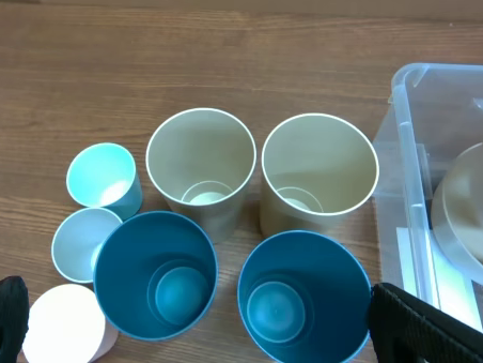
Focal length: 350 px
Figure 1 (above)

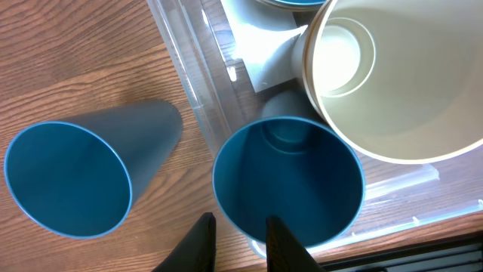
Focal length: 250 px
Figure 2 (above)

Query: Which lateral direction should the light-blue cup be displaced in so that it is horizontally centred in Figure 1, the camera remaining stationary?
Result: right
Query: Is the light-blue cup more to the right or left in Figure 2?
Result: left
